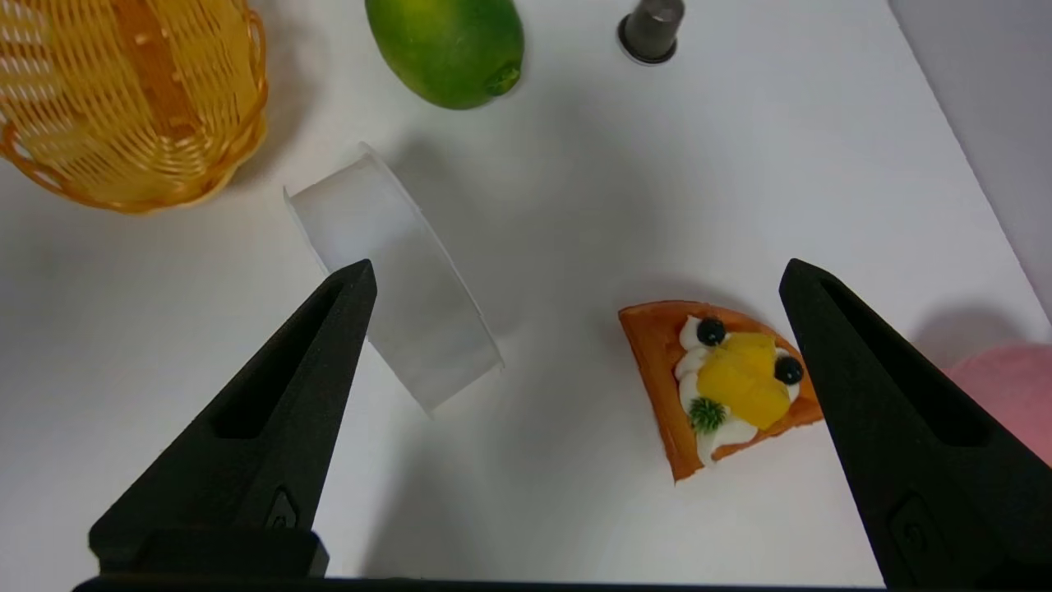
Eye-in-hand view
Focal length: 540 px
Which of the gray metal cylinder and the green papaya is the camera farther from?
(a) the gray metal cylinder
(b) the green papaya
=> a
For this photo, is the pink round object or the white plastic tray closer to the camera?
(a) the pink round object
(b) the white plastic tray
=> b
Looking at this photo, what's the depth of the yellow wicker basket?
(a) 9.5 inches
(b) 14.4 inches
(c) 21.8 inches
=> a
